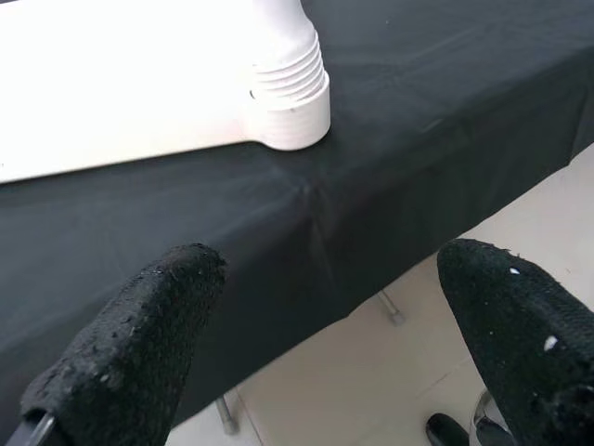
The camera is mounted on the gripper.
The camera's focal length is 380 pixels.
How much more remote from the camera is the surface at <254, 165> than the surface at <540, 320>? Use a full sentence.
With the surface at <540, 320> set to zero depth, the surface at <254, 165> sits at 0.238 m.
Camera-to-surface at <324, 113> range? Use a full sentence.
The range from the camera to the surface at <324, 113> is 0.280 m.
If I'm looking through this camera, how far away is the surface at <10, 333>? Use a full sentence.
Along the camera's viewing axis, the surface at <10, 333> is 0.243 m out.
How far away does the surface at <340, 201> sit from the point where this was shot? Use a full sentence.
The surface at <340, 201> appears at a camera distance of 0.279 m.
